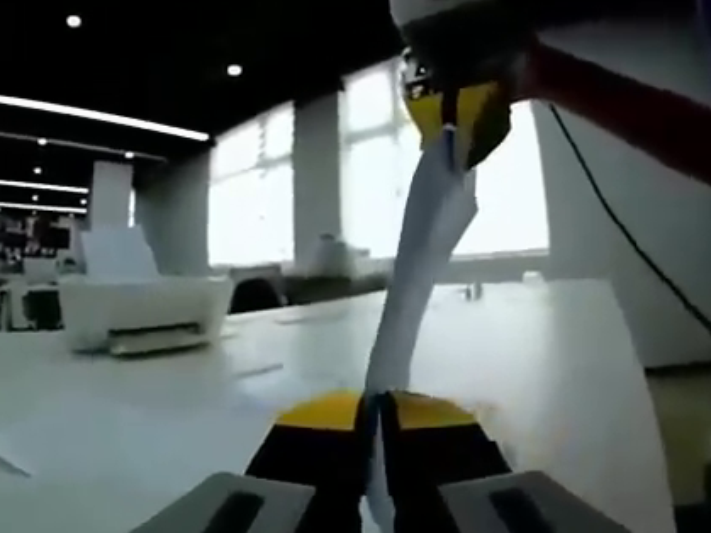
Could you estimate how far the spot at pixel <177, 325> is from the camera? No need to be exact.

78cm

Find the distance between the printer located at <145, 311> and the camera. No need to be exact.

70cm

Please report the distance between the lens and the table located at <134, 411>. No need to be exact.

36cm

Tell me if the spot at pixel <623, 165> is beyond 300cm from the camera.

No

